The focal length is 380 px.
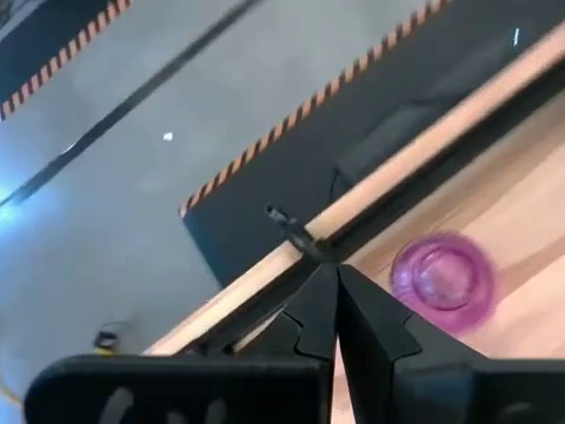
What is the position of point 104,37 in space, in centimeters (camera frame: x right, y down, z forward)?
(-84.2, -82.9, 185.2)

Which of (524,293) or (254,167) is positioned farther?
(254,167)

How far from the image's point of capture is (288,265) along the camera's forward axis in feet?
1.032

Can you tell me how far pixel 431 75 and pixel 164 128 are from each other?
3.360ft

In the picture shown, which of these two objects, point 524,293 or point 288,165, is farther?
point 288,165

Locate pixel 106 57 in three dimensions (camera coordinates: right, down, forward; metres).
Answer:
(-0.810, -0.715, 1.804)

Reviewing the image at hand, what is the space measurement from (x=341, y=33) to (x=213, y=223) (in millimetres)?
836

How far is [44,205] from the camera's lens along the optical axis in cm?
167.2

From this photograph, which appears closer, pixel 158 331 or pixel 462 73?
pixel 462 73

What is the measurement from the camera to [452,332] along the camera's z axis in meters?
0.193

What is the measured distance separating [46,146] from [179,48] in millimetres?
748

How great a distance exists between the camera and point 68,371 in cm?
3.5

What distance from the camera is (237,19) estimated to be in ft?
5.230

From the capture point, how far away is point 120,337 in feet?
4.490

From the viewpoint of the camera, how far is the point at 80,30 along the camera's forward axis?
192.1cm

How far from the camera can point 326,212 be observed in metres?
0.330

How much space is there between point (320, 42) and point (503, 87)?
1.243 meters
